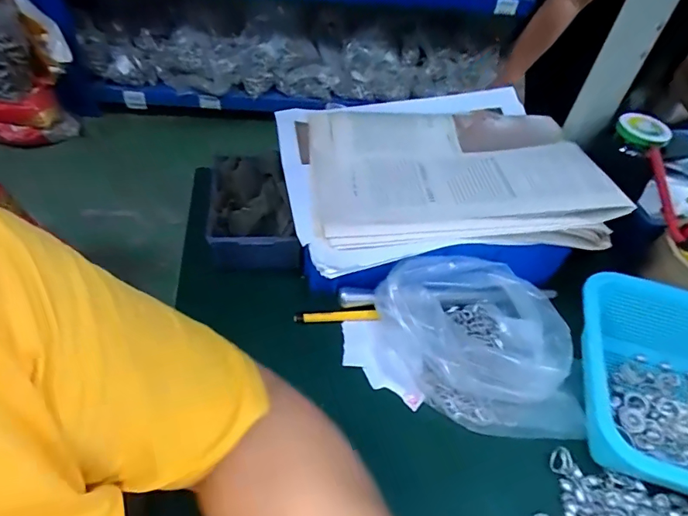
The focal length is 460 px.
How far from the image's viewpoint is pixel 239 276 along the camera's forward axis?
0.501 meters

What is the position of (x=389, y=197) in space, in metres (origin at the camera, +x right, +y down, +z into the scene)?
(0.042, -0.057, 0.432)

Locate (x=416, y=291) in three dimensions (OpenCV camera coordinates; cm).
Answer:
(7.0, 3.3, 45.0)

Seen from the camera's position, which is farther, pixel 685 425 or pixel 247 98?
pixel 247 98

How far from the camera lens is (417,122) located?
52.6 centimetres

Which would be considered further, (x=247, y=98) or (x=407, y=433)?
(x=247, y=98)

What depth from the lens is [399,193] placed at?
43.2 cm

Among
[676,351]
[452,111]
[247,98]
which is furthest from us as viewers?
[247,98]

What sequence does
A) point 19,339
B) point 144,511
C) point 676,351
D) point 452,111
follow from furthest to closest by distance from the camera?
point 452,111 → point 676,351 → point 144,511 → point 19,339

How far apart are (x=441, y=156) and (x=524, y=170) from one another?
8.4cm

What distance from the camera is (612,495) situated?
37.1cm

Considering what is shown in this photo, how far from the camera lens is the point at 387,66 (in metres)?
2.173

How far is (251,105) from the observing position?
8.212ft

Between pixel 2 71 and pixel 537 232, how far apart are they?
254.7 cm

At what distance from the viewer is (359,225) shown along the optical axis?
41.3cm

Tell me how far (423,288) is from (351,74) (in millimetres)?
2032

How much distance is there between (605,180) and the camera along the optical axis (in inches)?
16.71

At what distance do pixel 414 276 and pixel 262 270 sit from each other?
170 mm

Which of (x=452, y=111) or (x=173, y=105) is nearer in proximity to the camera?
(x=452, y=111)

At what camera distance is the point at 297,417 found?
27.9cm

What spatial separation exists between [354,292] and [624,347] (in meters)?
0.278

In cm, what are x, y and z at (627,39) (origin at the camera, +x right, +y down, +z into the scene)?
(26.9, -20.7, 44.0)

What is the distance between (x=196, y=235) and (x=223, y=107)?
2273 millimetres
